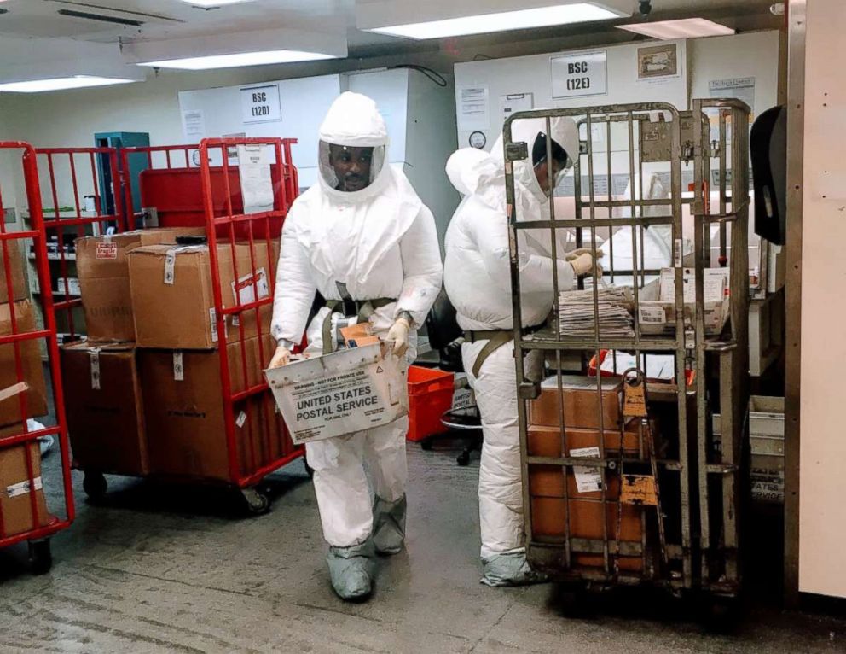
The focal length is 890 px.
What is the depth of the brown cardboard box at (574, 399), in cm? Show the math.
Opposite edges: (528, 402), (621, 407)
Actual size: about 28.3 cm
Size in the image = sqrt((621 - 528)^2 + (407 - 402)^2) = 93 px
Depth = focal length * actual size / size in the image = 890 * 28.3 / 93 = 270.8 cm
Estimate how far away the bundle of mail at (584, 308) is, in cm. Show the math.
Opposite edges: (557, 311), (633, 311)
Actual size: about 22.5 cm
Size in the image = 633 - 557 = 76 px
Depth = focal length * actual size / size in the image = 890 * 22.5 / 76 = 263.5 cm
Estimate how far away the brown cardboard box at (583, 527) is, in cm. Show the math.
Opposite edges: (531, 525), (643, 538)
Actual size: about 34.4 cm
Size in the image = sqrt((643 - 531)^2 + (538 - 525)^2) = 113 px
Depth = focal length * actual size / size in the image = 890 * 34.4 / 113 = 270.9 cm
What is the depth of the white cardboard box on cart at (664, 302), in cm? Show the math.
Opposite edges: (638, 301), (729, 301)
Actual size: about 26.7 cm
Size in the image = 729 - 638 = 91 px
Depth = focal length * actual size / size in the image = 890 * 26.7 / 91 = 261.1 cm
